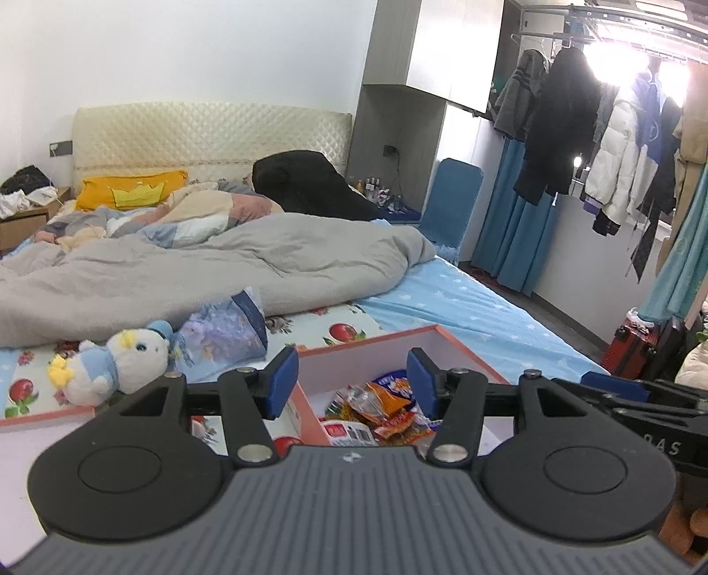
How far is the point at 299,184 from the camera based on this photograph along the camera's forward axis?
1.325 m

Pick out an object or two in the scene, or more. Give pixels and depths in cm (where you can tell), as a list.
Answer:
- red suitcase (629, 350): 130.3 cm
- plush duck toy (115, 363): 45.5 cm
- pink-rimmed cardboard box (390, 339): 63.4 cm
- bluish patterned bag (226, 332): 60.2 cm
- flat pink-edged lid (49, 416)
- grey duvet (199, 261): 86.6 cm

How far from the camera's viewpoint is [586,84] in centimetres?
107.1

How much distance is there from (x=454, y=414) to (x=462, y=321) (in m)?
0.907

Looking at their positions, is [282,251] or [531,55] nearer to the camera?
[282,251]

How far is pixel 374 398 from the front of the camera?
57.3 cm

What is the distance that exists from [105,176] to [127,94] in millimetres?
511

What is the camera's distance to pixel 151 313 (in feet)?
2.008

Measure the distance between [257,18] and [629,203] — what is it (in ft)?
7.278

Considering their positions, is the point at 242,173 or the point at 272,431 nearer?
the point at 272,431

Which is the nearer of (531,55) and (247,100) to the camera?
(531,55)

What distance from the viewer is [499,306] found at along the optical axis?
106.3cm

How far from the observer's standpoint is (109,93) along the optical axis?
132.0 cm

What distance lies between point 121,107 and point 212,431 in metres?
1.860

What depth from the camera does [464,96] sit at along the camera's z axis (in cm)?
188.6

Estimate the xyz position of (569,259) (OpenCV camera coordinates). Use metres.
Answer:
(1.640, -0.136, 2.138)

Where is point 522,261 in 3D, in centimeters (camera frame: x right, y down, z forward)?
(133.6, -12.8, 238.3)

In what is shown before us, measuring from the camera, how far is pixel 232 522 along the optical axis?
0.040m
